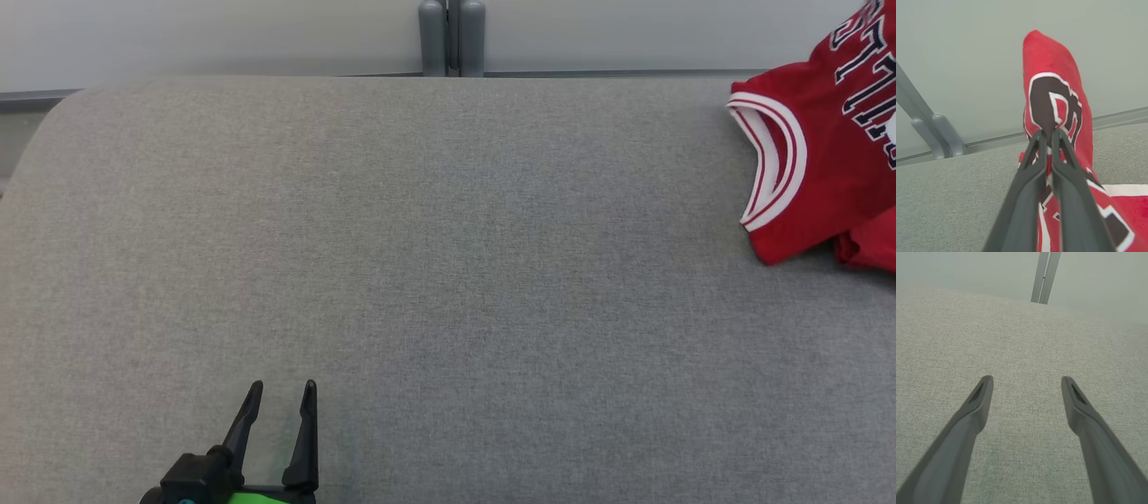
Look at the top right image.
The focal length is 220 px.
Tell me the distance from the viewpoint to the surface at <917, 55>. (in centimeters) 56.2 centimeters.
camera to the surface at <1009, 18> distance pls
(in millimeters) 507 millimeters.
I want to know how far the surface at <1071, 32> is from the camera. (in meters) 0.537 meters.
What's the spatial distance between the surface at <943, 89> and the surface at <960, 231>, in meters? 0.441 meters.
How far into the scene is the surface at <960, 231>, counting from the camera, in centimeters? 30.3 centimeters.
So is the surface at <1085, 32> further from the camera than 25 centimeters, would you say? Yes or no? Yes.
